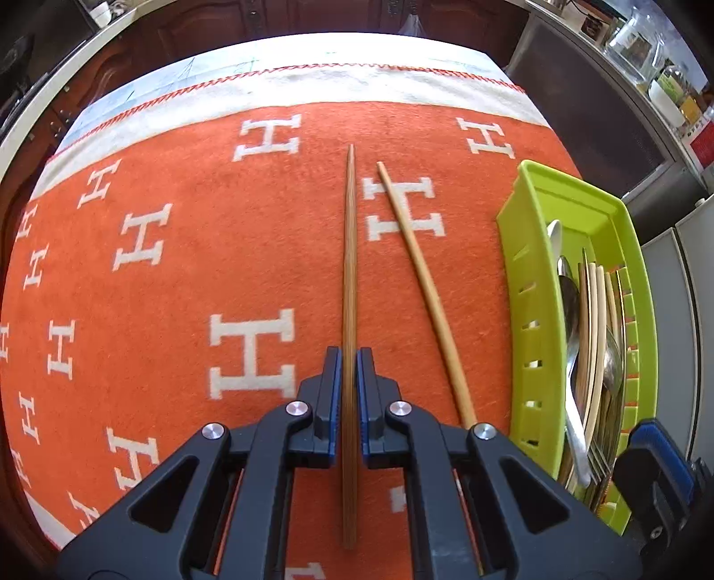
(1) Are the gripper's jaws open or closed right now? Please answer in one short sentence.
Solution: The jaws are nearly closed, with only a narrow gap between them.
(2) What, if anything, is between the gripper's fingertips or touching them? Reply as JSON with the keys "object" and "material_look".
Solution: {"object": "chopstick", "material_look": "brown wood"}
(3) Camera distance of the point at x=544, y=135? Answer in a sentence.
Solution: The range from the camera to the point at x=544, y=135 is 20.2 centimetres.
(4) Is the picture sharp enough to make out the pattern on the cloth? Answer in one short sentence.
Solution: Yes, the image is clear enough to see the white H shapes on the cloth.
